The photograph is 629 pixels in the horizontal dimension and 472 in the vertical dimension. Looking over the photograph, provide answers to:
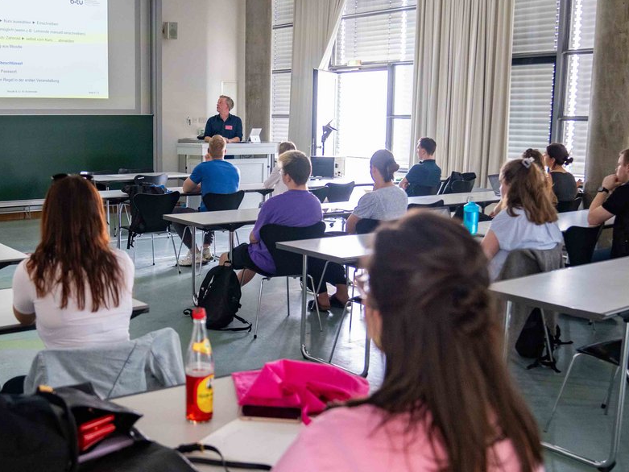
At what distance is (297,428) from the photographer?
1873mm

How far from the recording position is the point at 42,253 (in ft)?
8.11

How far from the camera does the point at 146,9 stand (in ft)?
36.6

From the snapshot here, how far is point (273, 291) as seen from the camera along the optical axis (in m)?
6.42

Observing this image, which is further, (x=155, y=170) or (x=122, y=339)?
(x=155, y=170)

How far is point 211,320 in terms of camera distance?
16.9 feet

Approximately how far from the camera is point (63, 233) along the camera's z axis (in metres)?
2.46

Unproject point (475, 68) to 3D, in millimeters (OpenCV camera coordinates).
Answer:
(1811, -1889, 9044)

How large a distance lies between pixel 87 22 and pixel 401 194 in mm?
6860

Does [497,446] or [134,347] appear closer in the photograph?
[497,446]

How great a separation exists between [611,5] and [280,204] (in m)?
4.02

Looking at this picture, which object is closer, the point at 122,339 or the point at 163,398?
the point at 163,398

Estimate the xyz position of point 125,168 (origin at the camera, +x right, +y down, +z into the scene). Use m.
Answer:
(-2.75, -0.98, 11.17)

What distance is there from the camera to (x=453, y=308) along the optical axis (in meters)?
1.11

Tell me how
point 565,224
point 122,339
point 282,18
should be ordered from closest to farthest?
point 122,339, point 565,224, point 282,18

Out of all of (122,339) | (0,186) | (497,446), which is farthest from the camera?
(0,186)

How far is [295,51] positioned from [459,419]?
35.5 feet

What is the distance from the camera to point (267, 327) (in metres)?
5.31

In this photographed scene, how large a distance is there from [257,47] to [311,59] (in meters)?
0.82

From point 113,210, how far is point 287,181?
5.57 metres

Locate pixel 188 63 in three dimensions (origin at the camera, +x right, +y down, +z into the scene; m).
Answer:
(-1.88, -2.59, 11.60)

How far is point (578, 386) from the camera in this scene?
4300 mm

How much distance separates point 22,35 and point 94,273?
27.6ft
